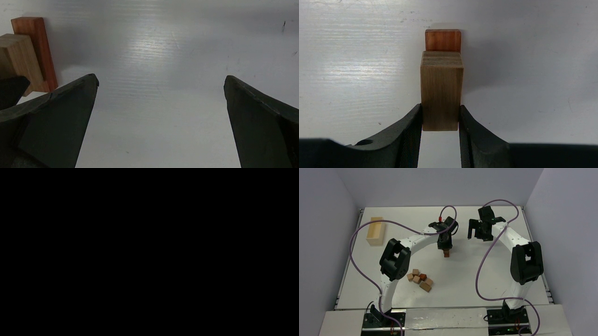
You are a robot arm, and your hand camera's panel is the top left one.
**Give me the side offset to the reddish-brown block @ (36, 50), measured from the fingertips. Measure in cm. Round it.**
14 cm to the left

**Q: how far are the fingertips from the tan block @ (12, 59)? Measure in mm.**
164 mm

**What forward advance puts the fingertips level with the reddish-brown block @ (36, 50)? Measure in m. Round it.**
0.08 m

